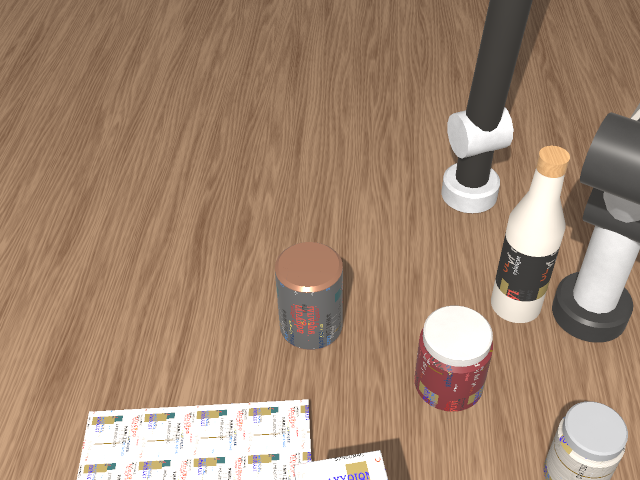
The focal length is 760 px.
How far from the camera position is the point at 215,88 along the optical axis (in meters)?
1.25

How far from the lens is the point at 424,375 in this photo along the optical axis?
797 mm

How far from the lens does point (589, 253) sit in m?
0.83

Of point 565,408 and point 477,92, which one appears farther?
point 477,92

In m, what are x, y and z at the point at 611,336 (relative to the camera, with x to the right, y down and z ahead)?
(0.333, 0.110, 0.872)

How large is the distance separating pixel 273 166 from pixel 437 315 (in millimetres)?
417

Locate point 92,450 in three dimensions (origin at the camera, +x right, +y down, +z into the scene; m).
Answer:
(-0.231, 0.214, 0.774)

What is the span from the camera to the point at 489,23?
33.17 inches

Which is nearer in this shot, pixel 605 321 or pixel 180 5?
pixel 605 321

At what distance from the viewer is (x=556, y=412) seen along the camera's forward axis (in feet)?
2.69

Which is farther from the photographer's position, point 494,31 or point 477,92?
point 477,92

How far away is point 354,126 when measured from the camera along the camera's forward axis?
3.854ft

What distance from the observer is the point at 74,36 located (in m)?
1.37

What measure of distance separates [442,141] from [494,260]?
24.7 centimetres

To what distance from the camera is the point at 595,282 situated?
0.84 meters

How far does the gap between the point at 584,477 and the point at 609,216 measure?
0.834ft

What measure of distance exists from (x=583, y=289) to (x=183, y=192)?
54.9cm
